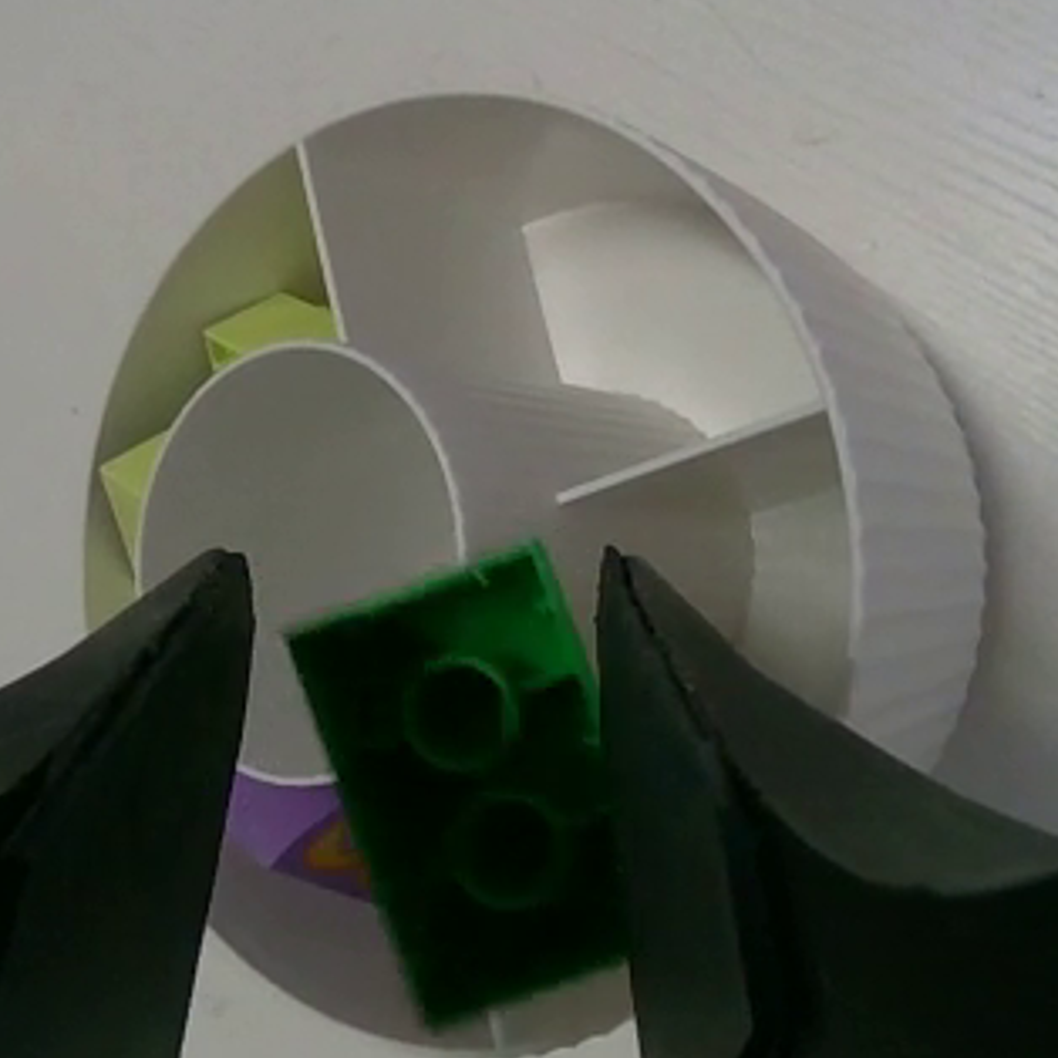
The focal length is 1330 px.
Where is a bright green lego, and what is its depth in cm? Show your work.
Position in the image: (453, 695)
Opposite edges: (414, 587), (553, 981)
Size in pixels = sqrt((553 - 414)^2 + (981 - 587)^2) = 418 px
Physical size: about 4.5 cm
Distance = focal length * physical size / size in pixels = 1330 * 4.5 / 418 = 14.3 cm
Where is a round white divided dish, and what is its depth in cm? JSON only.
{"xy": [601, 352], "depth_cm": 29.3}
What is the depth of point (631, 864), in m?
0.12
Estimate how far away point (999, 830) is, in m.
0.08
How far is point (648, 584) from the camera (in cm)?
13.3
